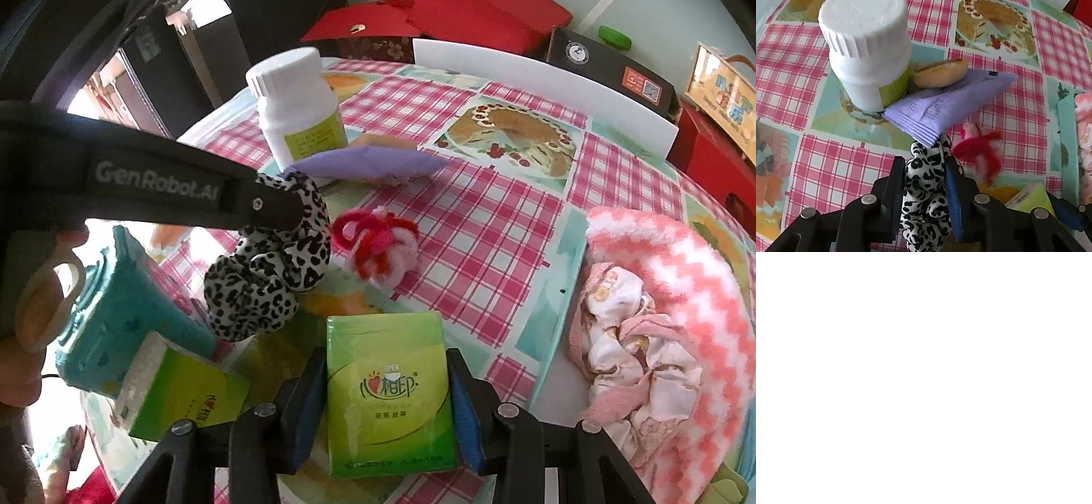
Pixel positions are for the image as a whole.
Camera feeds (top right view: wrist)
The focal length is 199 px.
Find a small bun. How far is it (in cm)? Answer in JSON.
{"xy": [942, 73], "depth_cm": 15.9}
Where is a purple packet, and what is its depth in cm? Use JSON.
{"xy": [949, 103], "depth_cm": 13.0}
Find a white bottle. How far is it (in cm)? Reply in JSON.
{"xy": [867, 44], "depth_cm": 9.2}
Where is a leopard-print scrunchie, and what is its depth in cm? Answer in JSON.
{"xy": [926, 199], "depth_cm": 11.9}
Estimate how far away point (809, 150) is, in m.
0.160
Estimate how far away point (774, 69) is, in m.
0.177
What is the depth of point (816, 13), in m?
0.209
